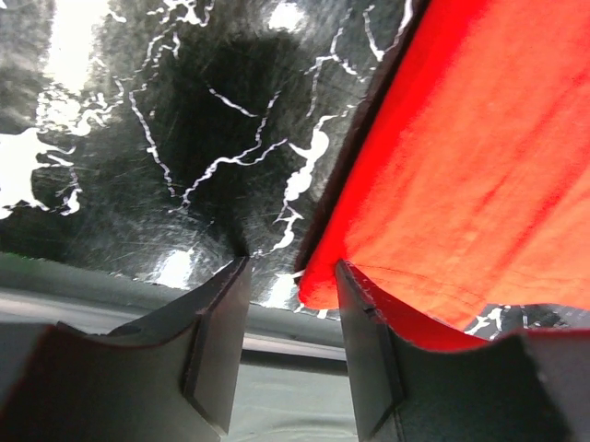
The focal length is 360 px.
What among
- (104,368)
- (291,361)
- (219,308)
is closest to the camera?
(104,368)

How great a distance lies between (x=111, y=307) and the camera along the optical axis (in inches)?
5.86

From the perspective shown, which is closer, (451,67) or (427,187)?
(451,67)

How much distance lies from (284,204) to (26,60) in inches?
3.43

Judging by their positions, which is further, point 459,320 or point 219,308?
point 459,320

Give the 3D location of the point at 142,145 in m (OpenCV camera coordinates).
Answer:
(-0.049, -0.025, 0.113)

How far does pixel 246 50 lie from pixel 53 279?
110mm

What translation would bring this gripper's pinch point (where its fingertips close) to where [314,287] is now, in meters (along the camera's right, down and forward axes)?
(0.010, 0.009, 0.011)

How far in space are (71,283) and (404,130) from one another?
137 millimetres

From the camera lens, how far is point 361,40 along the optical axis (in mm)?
109

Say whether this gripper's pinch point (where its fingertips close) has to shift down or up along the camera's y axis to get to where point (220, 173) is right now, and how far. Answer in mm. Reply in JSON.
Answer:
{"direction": "up", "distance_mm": 37}

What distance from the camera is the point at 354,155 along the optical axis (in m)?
0.13

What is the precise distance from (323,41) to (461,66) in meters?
0.05

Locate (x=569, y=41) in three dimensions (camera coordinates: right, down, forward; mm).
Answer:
(91, -61, 119)

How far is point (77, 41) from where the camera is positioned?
9.3cm

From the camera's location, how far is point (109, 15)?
0.300 feet

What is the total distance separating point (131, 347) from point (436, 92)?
11.5cm

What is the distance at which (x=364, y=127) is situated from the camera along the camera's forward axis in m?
0.13

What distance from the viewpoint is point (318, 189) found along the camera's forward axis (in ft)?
0.45

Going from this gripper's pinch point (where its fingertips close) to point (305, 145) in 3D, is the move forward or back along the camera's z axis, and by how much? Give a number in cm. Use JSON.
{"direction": "back", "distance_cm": 2.4}

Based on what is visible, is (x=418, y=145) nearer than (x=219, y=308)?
No

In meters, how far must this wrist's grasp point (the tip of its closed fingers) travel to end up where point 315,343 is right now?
0.07

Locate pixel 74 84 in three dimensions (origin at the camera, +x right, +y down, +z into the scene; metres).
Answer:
(-0.062, -0.039, 0.099)

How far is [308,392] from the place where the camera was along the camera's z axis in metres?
0.22

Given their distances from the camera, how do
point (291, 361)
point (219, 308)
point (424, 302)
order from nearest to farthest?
1. point (219, 308)
2. point (424, 302)
3. point (291, 361)

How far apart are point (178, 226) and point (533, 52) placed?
0.447 ft

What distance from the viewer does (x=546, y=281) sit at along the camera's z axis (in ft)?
0.63
